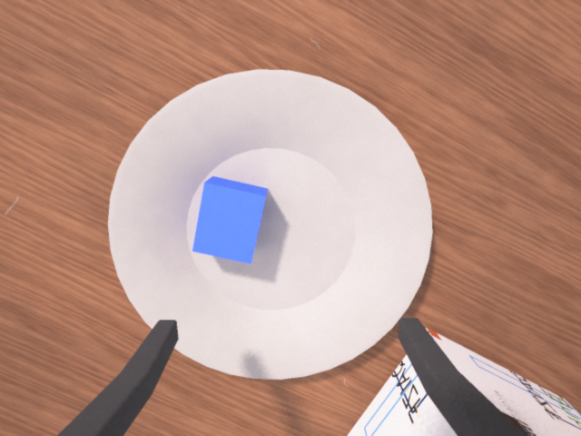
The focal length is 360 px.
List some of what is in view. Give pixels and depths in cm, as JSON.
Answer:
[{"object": "block", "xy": [229, 219], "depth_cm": 16.6}, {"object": "plate", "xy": [310, 233], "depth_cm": 19.0}]

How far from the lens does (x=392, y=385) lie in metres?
0.211

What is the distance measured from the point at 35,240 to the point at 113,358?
0.081 meters

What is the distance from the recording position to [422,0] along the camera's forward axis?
0.167m

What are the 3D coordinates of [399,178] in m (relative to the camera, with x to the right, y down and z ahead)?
(0.052, -0.019, 0.172)

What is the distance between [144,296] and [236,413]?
0.325 feet

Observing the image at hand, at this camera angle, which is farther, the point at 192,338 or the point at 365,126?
the point at 192,338

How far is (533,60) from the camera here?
17.4cm

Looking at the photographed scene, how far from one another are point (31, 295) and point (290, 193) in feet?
0.517

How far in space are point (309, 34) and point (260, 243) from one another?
0.344ft

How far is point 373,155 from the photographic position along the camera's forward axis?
17.1 centimetres

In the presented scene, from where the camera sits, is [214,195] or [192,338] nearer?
[214,195]

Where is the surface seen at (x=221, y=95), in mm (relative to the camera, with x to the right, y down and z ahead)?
(-31, -55, 160)

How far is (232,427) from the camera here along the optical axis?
0.226m

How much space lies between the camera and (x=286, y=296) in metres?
0.199

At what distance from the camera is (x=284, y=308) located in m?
0.201

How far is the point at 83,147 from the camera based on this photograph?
18.1 centimetres
